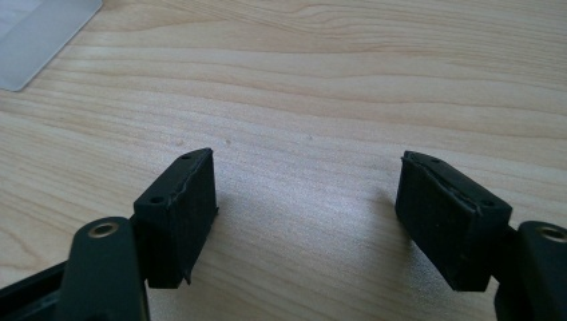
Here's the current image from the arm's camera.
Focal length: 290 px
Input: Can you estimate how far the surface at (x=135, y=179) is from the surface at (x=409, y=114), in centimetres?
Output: 11.7
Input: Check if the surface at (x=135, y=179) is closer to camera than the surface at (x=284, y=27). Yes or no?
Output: Yes
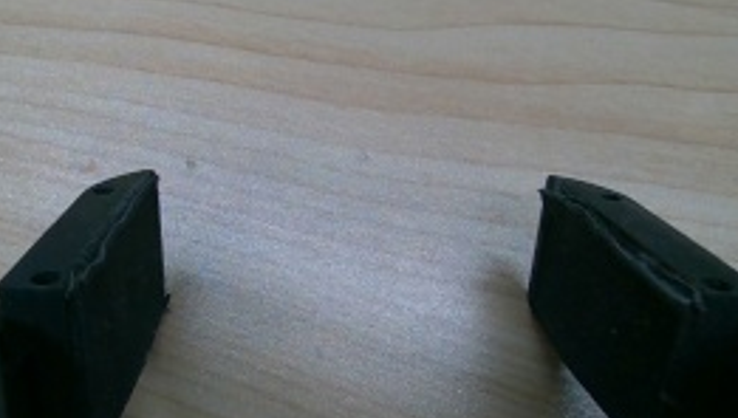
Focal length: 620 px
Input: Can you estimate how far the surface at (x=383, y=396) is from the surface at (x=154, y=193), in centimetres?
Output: 4.9
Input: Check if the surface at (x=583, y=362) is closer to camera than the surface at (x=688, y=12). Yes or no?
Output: Yes
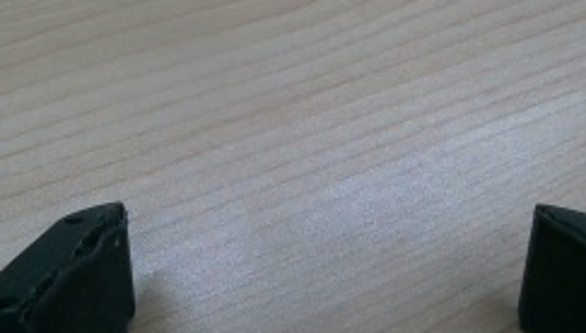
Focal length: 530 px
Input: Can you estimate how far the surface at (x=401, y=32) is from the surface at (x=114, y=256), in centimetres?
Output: 9.8
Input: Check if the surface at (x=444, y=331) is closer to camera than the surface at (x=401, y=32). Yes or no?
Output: Yes
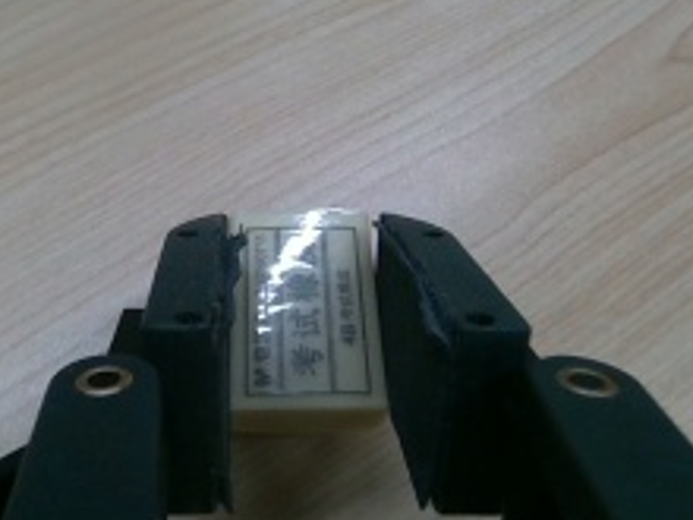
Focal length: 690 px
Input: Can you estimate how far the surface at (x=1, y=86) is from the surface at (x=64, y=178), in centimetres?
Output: 3.2
